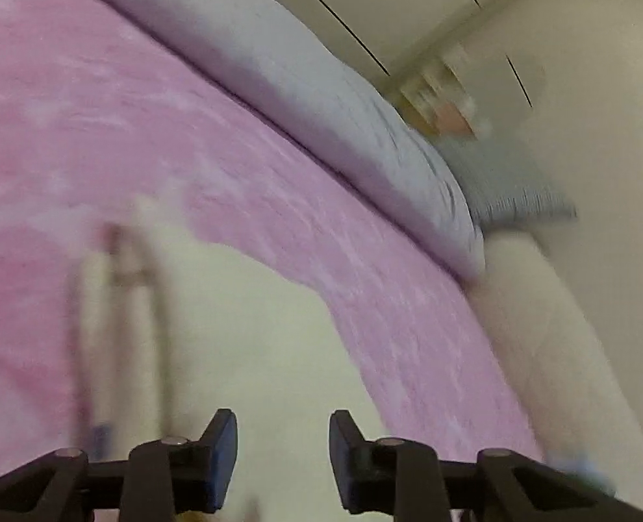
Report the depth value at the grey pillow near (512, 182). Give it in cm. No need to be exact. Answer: 139 centimeters
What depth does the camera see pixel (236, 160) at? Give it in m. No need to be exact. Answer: 0.61 meters
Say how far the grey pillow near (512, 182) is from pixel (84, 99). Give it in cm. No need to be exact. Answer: 128 centimeters
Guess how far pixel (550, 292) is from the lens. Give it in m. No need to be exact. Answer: 1.27 meters
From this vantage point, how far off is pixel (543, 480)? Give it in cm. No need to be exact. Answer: 8 centimeters
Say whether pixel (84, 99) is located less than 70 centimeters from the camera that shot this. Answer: Yes
